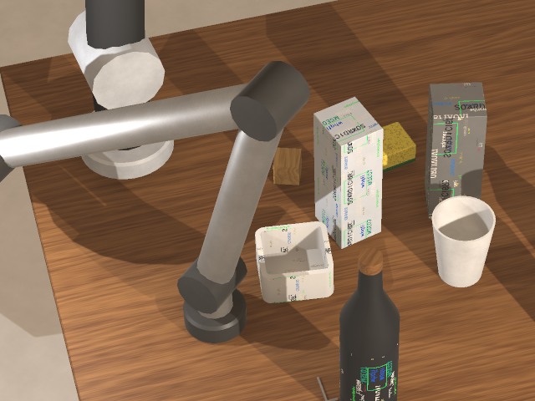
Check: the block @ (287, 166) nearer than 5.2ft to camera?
no

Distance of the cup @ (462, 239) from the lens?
8.4ft

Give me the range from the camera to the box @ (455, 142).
8.3ft

